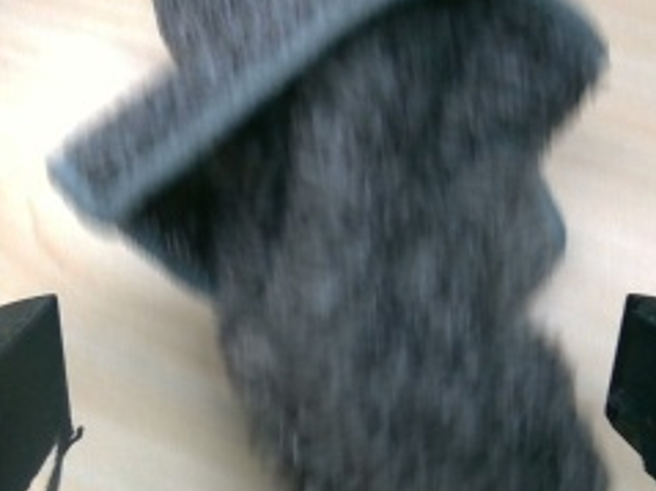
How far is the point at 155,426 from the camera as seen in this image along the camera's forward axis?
6.03 inches

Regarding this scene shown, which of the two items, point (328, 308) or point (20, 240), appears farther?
point (20, 240)

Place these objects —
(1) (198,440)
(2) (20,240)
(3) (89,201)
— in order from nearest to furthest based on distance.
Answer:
(3) (89,201) → (1) (198,440) → (2) (20,240)

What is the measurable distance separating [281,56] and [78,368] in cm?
10.3

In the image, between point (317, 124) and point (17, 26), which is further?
point (17, 26)

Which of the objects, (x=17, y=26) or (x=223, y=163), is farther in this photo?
(x=17, y=26)

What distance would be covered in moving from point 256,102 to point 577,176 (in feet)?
0.385

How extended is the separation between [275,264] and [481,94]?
0.055 metres

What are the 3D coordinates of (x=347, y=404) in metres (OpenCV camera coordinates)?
(0.003, 0.030, 0.110)

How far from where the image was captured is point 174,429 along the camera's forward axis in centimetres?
15.3

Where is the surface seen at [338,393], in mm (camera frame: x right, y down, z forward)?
(2, 28, 110)

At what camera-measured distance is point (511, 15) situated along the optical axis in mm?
127

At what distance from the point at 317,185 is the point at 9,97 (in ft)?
0.450

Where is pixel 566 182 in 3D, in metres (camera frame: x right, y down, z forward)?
(0.073, -0.019, 0.190)

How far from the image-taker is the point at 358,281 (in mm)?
113

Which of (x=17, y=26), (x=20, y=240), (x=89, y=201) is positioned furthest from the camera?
(x=17, y=26)

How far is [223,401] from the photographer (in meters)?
0.157

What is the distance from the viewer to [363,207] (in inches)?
4.53

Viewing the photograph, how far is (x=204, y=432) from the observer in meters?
0.153

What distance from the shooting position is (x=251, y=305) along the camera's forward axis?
0.124m

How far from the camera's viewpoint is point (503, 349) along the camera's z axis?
116mm

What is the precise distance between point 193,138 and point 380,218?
38mm

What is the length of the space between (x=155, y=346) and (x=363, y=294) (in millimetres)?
76
